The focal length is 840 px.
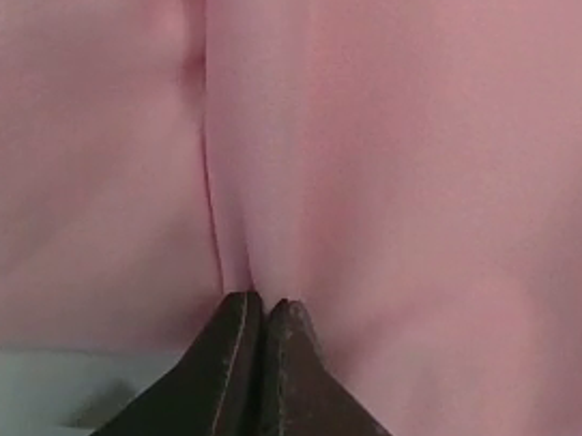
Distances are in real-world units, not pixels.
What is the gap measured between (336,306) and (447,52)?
0.050m

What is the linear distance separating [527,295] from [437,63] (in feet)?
0.163

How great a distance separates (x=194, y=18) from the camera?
5.58 inches

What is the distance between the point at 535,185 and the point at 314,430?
0.088 m

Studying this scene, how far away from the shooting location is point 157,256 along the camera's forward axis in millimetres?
148

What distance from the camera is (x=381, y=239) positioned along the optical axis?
153mm

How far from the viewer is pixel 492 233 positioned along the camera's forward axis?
0.522 ft

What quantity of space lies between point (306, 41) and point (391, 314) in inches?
2.07

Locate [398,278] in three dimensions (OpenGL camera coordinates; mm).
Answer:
(20, -11, -156)

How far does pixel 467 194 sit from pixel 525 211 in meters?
0.013

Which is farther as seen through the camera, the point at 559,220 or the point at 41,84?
the point at 559,220

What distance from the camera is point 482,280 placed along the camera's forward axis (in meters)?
0.161

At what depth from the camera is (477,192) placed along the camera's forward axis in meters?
0.157

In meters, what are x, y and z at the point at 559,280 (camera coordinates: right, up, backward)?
(0.053, -0.012, -0.165)

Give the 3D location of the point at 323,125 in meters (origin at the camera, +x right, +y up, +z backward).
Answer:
(0.006, 0.016, -0.147)

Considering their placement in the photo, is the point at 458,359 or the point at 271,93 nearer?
the point at 271,93

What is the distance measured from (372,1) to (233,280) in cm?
5.5

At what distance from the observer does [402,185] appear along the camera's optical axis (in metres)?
0.152

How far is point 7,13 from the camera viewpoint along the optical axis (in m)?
0.132

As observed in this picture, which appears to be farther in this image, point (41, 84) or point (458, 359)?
point (458, 359)

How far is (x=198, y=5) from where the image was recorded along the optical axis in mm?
142
